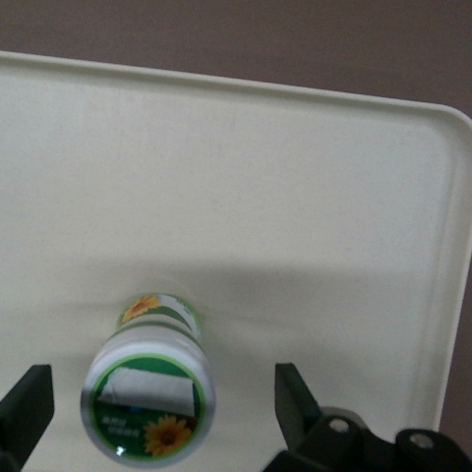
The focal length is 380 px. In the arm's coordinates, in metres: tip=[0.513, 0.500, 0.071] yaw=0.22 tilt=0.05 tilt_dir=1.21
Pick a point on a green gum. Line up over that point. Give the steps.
Green gum: pixel (152, 391)
Going straight down, the gripper lands at: (165, 366)
Offset right in the image ~ -0.004 m
Offset up in the image ~ -0.006 m
Image right, in the arm's axes = (cos(yaw), sin(yaw)) = (cos(0.22), sin(0.22)) = (0.976, 0.218)
Image up, in the arm's axes = (-sin(yaw), cos(yaw)) = (-0.218, 0.976)
Move = offset right * image right + offset up * image up = -0.004 * (0.976, 0.218) + (-0.006) * (-0.218, 0.976) = (-0.003, -0.007) m
Target = tip + move = (0.513, 0.500) + (-0.003, -0.007) = (0.510, 0.493) m
Distance to move = sqrt((-0.003)**2 + (-0.007)**2) = 0.008 m
Lined up before the move (within 0.02 m)? 0.008 < 0.02, so yes
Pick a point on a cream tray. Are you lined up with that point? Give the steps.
Cream tray: pixel (166, 148)
Going straight down, the gripper lands at: (165, 366)
Offset right in the image ~ 0.000 m
Offset up in the image ~ 0.098 m
Image right, in the arm's axes = (cos(yaw), sin(yaw)) = (cos(0.22), sin(0.22)) = (0.976, 0.218)
Image up, in the arm's axes = (-sin(yaw), cos(yaw)) = (-0.218, 0.976)
Move = offset right * image right + offset up * image up = 0.000 * (0.976, 0.218) + 0.098 * (-0.218, 0.976) = (-0.021, 0.096) m
Target = tip + move = (0.513, 0.500) + (-0.021, 0.096) = (0.492, 0.596) m
Distance to move = sqrt((-0.021)**2 + 0.096**2) = 0.098 m
Lined up (within 0.02 m)? 0.098 >= 0.02, so no
